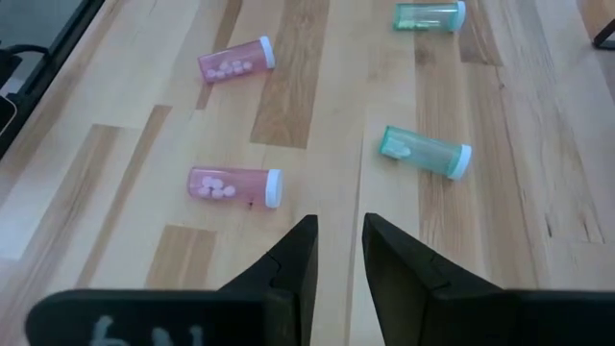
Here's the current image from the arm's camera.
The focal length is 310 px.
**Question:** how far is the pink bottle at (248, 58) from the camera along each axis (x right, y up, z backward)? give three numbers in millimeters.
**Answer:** (-54, 101, -267)

